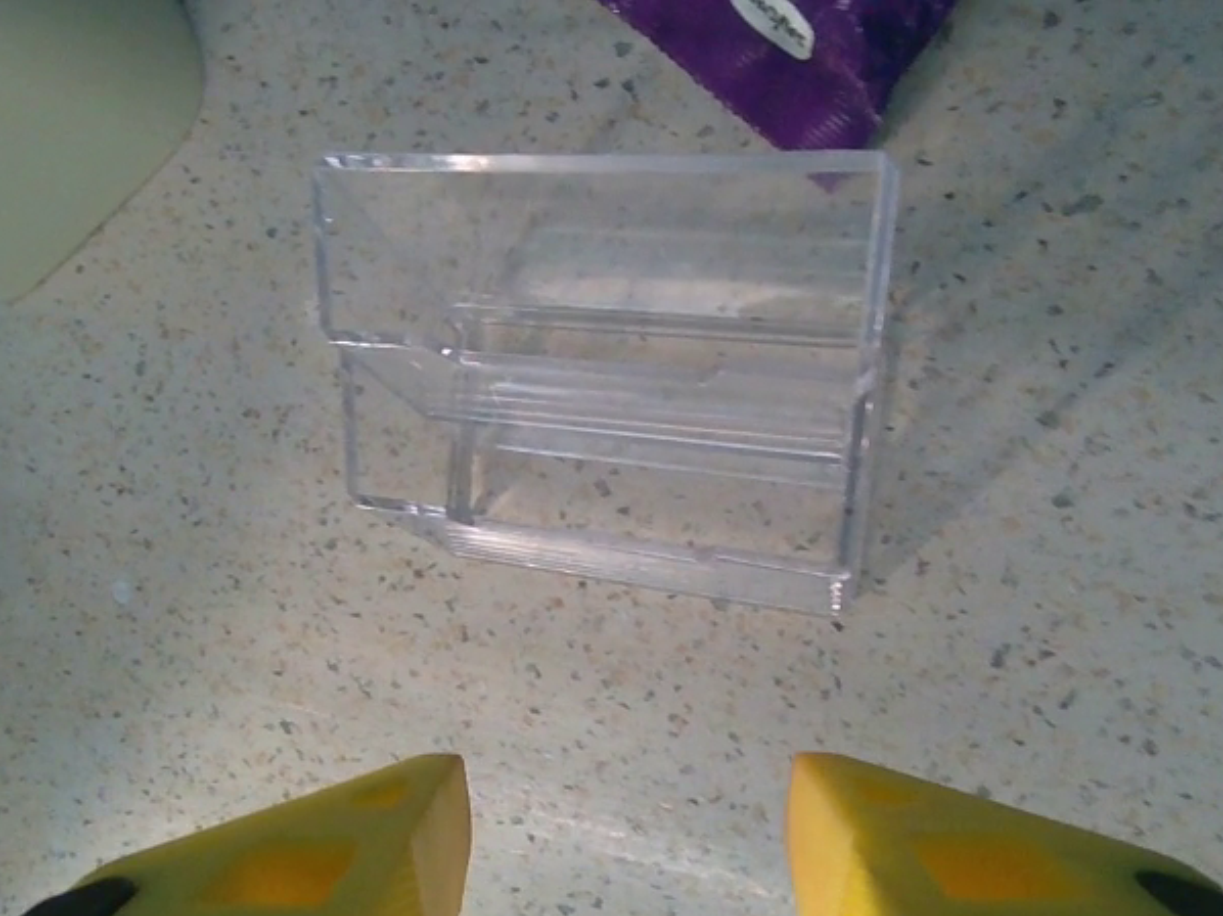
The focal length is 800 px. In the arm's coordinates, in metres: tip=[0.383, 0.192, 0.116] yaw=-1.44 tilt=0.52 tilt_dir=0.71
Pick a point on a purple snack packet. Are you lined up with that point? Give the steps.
Purple snack packet: at (804, 68)
Spot straight below the gripper: (753, 626)
Offset right in the image ≈ 0.015 m
Offset up in the image ≈ 0.120 m
Image right, in the arm's axes = (cos(yaw), sin(yaw)) = (cos(-1.44), sin(-1.44)) = (0.130, -0.991)
Image up, in the arm's axes = (-sin(yaw), cos(yaw)) = (0.991, 0.130)
Move = offset right * image right + offset up * image up = 0.015 * (0.130, -0.991) + 0.120 * (0.991, 0.130) = (0.121, 0.001) m
Target = tip + move = (0.383, 0.192) + (0.121, 0.001) = (0.504, 0.193) m
Length of the move = sqrt(0.121^2 + 0.001^2) = 0.121 m
Lined up (within 0.02 m)? 0.121 >= 0.02, so no
